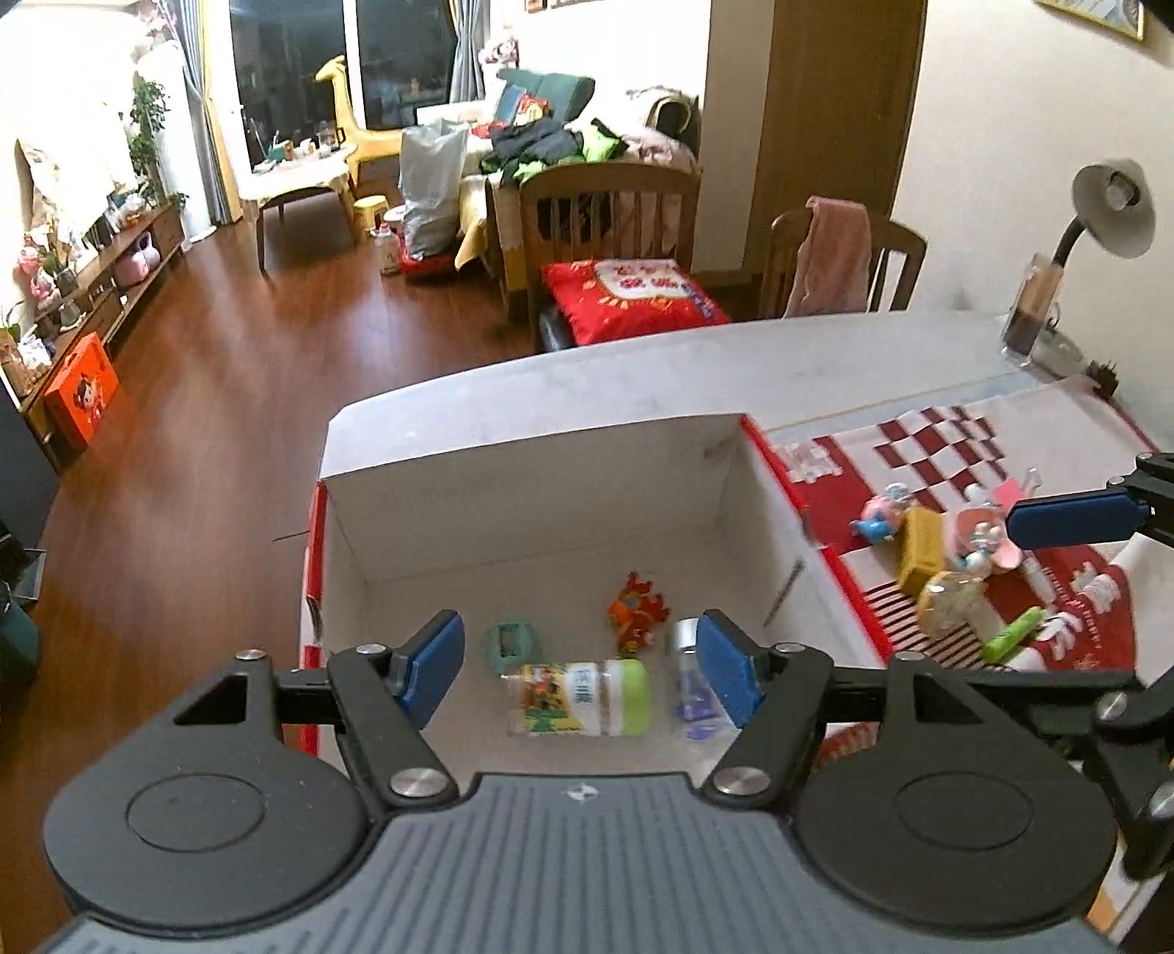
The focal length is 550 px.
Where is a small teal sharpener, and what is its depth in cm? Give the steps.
Pixel: (512, 644)
Edges: (487, 653), (535, 639)
Size in the image = sqrt((535 - 487)^2 + (653 - 639)^2) = 50 px
True size: about 3.1 cm
Distance from the camera = focal length * true size / size in the image = 550 * 3.1 / 50 = 34.1 cm
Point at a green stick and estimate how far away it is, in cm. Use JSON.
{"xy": [1017, 635], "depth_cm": 32.1}
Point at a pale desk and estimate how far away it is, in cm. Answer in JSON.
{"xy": [661, 375], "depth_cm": 55.9}
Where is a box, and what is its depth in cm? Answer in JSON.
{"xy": [529, 507], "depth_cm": 36.2}
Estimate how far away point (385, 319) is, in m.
2.11
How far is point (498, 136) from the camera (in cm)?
206.0
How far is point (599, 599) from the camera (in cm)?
37.2
